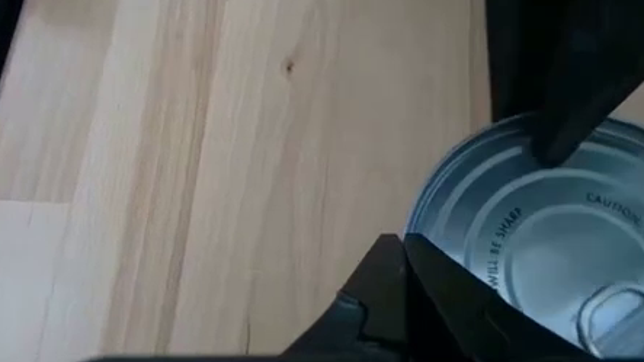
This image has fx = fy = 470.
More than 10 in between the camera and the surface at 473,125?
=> no
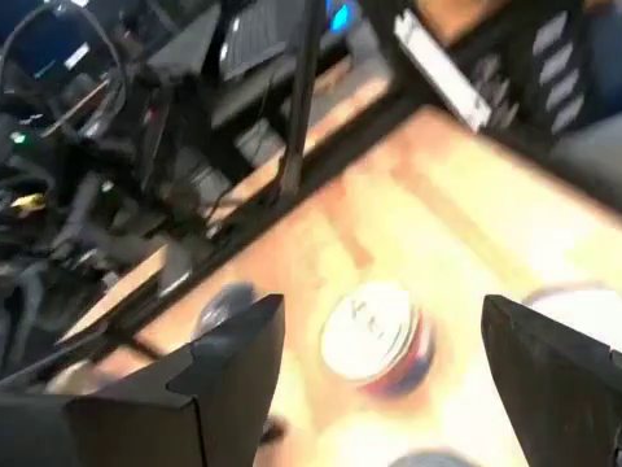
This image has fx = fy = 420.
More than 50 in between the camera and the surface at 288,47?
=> no
